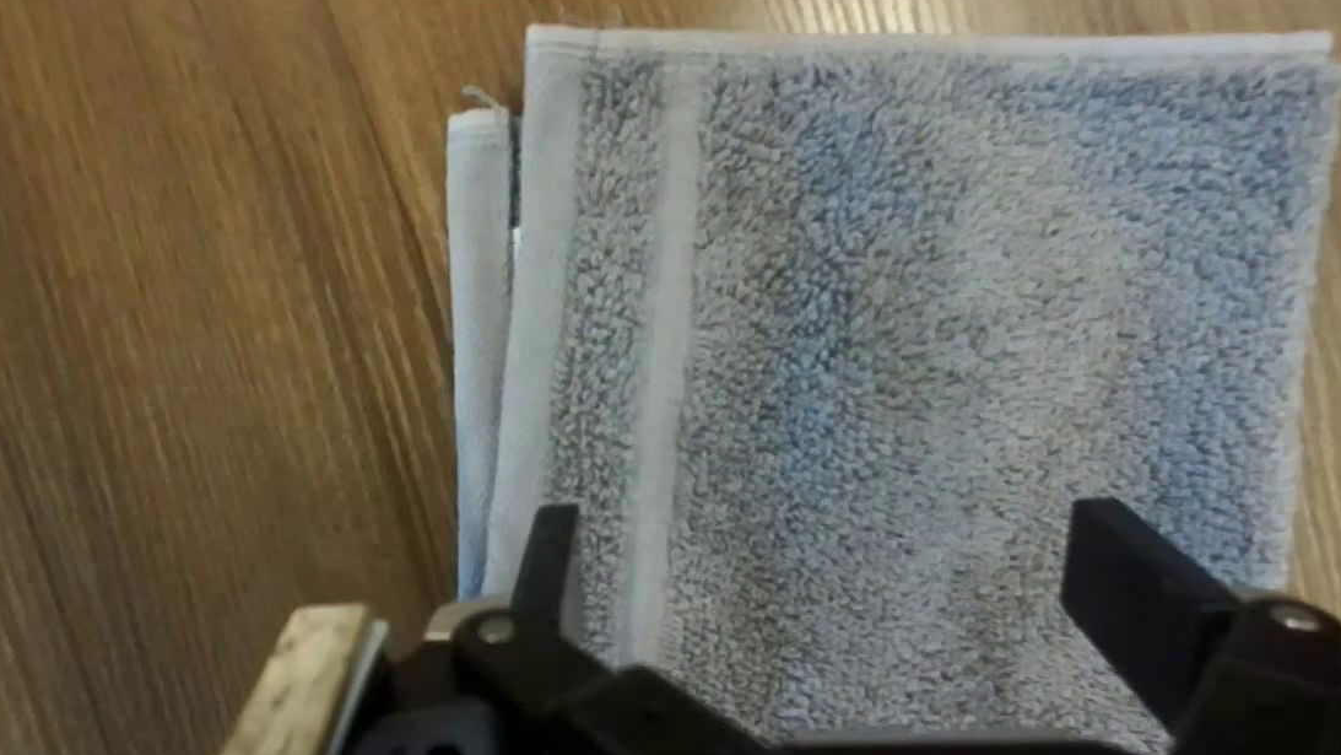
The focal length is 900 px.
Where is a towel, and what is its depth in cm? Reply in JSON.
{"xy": [913, 286], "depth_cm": 19.2}
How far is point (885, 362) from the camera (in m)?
0.192
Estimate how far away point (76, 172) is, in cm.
19.5
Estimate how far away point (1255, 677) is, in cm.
9.6
